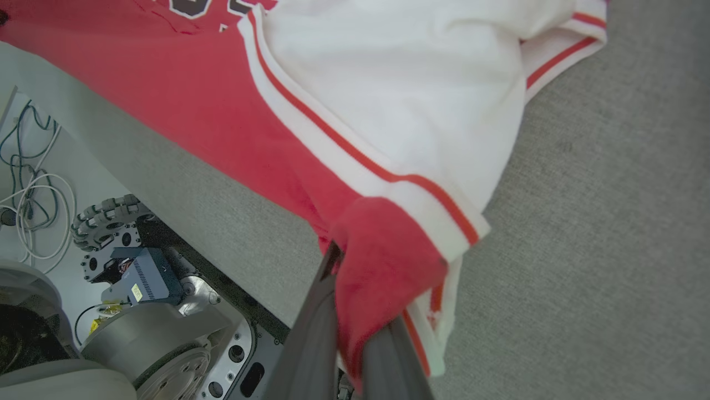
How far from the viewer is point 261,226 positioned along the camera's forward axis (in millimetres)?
173

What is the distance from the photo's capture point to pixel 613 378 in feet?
0.379

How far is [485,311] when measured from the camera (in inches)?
4.98

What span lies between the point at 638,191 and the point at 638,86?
4.6 centimetres

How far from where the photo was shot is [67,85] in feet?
0.799

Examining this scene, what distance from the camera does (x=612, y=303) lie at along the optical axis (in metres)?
0.114

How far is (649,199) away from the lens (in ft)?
0.362

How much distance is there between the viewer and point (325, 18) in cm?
12.6

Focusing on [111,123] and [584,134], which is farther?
[111,123]

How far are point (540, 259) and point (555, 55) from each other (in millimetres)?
90

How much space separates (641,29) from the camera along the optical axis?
11.0 centimetres

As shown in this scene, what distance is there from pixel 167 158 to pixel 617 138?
26.8cm

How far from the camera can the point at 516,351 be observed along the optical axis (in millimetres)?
122

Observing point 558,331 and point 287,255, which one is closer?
point 558,331

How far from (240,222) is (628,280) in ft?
0.674

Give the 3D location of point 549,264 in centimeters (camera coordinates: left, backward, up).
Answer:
(-8.8, -12.0, -2.8)

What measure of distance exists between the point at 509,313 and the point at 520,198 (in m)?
0.053

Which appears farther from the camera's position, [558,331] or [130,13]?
[130,13]

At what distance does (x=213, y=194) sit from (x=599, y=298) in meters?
0.221

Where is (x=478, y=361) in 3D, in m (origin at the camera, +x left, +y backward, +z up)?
(-0.059, -0.129, -0.076)

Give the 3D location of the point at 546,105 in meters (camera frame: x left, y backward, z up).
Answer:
(-0.086, -0.119, 0.044)
